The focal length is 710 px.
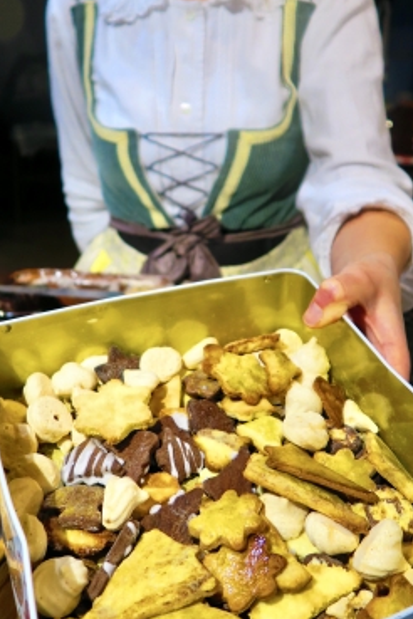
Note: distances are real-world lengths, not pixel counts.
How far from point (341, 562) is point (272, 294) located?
22 cm

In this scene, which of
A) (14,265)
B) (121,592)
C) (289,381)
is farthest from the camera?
(14,265)

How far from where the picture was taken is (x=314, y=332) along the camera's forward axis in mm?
578

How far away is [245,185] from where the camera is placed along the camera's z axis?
3.54 ft

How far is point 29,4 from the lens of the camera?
1.13 m

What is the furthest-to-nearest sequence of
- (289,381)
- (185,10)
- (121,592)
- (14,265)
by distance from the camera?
1. (14,265)
2. (185,10)
3. (289,381)
4. (121,592)

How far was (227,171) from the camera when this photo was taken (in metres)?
1.07

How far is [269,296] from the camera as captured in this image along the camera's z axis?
0.59m

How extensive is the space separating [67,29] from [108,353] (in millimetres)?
734

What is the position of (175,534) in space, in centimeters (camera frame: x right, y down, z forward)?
(-2, 13, 44)

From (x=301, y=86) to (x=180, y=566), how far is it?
2.61 ft

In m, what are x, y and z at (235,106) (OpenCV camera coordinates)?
(0.04, -0.30, 1.05)

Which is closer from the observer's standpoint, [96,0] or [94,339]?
[94,339]

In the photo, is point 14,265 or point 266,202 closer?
point 266,202

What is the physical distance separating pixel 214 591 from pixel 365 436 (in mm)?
166

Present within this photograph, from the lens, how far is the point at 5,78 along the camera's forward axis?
1.19 metres

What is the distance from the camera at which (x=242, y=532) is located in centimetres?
43

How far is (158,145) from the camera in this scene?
3.55 ft

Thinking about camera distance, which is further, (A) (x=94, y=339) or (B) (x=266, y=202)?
(B) (x=266, y=202)

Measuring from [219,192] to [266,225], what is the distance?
102 millimetres

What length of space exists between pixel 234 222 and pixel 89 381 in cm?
63

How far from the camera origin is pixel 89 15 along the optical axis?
41.9 inches

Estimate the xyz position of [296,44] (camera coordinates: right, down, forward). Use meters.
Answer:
(0.13, -0.39, 1.01)
